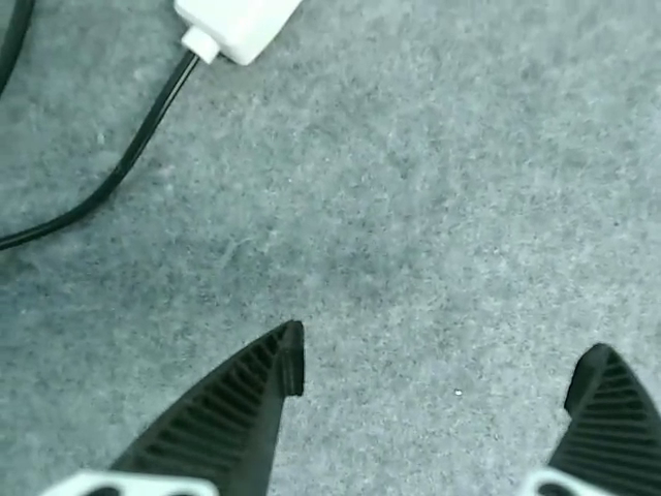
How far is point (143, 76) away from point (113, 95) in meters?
0.013

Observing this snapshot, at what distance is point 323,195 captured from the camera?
0.170m

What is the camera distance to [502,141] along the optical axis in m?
0.170

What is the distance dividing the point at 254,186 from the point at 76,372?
0.317 ft

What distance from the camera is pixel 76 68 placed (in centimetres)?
17.0

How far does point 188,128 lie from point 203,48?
0.030 meters

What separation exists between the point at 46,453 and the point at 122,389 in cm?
3.9

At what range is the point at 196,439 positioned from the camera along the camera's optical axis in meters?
0.085

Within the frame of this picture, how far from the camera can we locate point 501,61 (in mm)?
171

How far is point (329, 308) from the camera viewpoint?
0.173 m

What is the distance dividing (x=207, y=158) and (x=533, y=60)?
4.90 inches

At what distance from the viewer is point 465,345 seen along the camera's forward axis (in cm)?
17.4

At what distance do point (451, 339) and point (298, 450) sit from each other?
71 millimetres

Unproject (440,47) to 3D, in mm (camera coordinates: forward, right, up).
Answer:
(171, 36, 74)

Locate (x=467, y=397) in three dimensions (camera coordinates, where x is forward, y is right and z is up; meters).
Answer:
(0.176, 0.047, -0.056)

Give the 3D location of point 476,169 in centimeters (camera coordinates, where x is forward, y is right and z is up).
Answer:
(17.0, 4.9, 2.9)

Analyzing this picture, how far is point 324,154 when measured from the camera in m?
0.170

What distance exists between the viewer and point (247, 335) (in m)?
0.174
